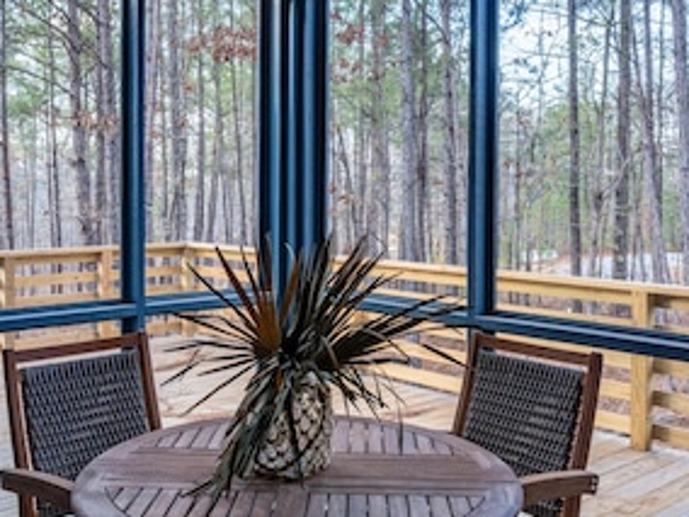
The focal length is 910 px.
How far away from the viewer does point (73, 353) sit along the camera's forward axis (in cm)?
281

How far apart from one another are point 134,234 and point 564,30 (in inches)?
76.8

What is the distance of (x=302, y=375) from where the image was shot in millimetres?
2014

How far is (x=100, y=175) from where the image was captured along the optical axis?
3882mm

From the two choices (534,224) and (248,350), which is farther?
(534,224)

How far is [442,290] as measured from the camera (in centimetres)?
401

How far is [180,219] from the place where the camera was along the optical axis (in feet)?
13.8

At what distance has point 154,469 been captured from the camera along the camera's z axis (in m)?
2.22

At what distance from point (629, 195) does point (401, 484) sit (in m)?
1.68

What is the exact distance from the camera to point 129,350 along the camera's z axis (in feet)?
9.69

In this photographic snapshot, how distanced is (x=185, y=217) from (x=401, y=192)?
1.00 metres

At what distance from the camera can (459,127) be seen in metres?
3.94

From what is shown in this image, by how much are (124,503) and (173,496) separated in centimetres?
11

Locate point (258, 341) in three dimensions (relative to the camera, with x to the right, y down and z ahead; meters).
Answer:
(-0.20, 0.19, 2.07)

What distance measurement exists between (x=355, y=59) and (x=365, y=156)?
1.55ft

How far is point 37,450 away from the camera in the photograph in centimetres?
262

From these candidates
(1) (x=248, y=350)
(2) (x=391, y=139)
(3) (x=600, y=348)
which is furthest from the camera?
(2) (x=391, y=139)

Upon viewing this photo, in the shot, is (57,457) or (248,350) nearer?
(248,350)

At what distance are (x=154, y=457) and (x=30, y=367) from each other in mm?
610

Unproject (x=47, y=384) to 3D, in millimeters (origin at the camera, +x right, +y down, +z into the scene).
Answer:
(-896, 381, 2687)

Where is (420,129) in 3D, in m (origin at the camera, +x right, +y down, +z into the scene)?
(0.34, -0.57, 4.12)

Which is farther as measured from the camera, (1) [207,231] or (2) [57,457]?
(1) [207,231]

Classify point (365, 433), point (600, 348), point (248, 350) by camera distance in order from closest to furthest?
point (248, 350) < point (365, 433) < point (600, 348)
